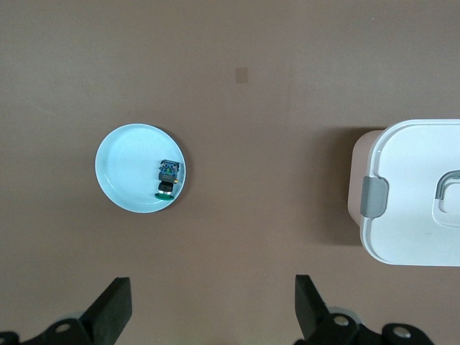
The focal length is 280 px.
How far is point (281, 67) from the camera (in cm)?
53.4
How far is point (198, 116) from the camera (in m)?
0.557
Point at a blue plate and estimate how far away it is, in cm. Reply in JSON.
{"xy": [130, 156], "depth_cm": 57.3}
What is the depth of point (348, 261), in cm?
62.0
